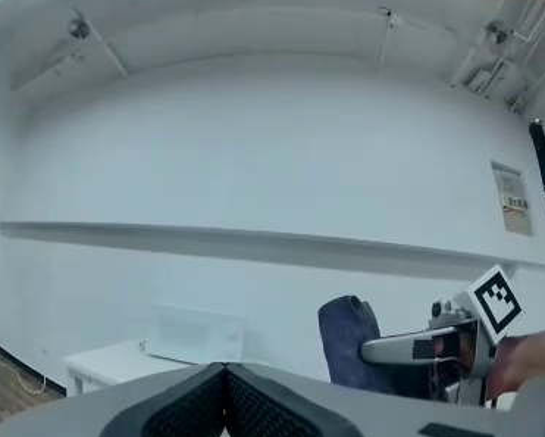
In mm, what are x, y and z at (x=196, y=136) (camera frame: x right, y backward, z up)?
(-528, -1517, 610)

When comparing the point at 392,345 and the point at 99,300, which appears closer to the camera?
the point at 392,345

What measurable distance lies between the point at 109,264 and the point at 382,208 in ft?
6.304

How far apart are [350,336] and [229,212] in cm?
114.9

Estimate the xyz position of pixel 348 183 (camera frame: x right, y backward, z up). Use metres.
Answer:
(0.469, -1.386, 0.220)

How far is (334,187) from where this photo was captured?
1374 millimetres

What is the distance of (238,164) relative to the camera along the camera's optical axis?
1429 mm

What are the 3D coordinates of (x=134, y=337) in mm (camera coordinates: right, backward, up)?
(-924, -1177, -807)

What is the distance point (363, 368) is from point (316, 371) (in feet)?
3.972

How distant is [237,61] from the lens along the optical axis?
1796mm

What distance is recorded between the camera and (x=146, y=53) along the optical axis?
1.683 metres

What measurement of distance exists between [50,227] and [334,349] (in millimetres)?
2441

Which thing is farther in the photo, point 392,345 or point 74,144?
point 74,144

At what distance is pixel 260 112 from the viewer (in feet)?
5.163

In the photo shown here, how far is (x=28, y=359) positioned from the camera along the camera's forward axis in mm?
1010

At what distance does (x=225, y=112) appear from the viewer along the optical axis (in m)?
1.584

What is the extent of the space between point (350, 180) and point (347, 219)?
262 mm

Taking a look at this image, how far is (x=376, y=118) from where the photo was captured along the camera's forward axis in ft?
5.136

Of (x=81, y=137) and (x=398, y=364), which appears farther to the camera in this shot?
(x=81, y=137)

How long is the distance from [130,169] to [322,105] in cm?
149.0

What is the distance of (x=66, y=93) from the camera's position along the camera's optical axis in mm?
1822
